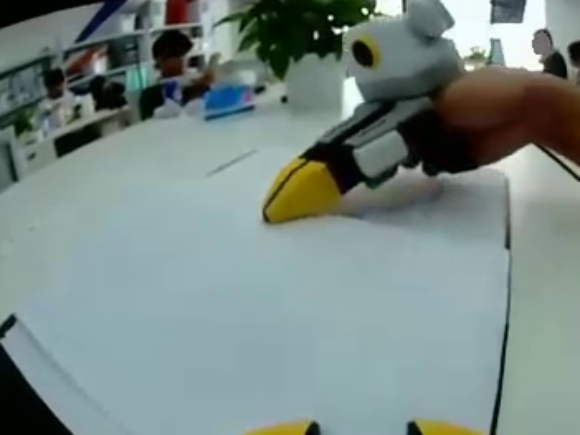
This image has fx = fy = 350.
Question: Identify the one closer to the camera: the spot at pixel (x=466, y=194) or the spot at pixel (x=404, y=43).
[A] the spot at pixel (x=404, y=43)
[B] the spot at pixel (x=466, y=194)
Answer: A

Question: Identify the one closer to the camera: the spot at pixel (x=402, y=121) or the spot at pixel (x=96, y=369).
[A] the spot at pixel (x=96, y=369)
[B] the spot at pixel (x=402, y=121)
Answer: A

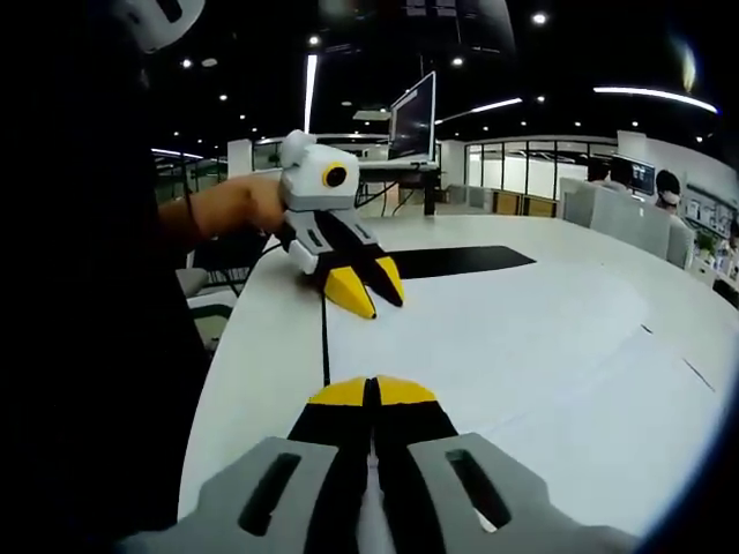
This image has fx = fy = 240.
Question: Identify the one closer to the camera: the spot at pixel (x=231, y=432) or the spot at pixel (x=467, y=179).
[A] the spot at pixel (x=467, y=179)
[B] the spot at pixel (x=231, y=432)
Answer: B

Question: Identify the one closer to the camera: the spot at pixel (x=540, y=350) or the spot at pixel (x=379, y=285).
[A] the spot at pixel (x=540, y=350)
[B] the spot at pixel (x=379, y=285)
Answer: A

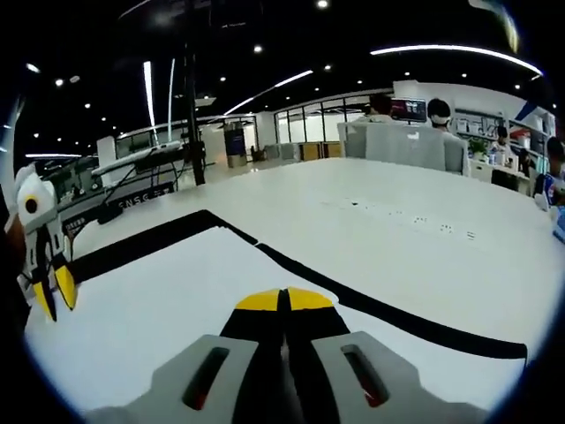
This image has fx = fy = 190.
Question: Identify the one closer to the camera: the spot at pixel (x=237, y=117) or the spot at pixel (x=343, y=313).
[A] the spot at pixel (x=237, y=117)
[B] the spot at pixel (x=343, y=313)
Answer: B

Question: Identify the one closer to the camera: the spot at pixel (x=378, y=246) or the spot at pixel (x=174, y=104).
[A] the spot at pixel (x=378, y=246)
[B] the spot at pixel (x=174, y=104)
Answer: A

